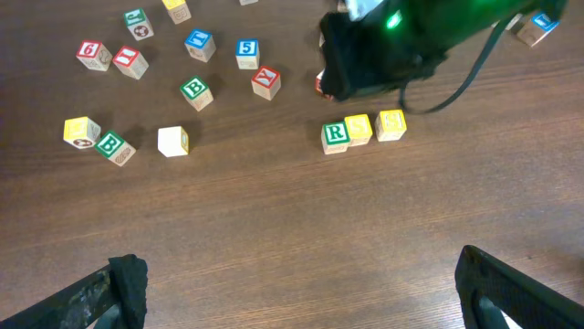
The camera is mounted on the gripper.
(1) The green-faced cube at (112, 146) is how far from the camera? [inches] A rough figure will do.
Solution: 15 in
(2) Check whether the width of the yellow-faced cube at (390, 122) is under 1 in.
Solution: no
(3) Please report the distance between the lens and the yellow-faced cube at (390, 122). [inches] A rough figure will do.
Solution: 15 in
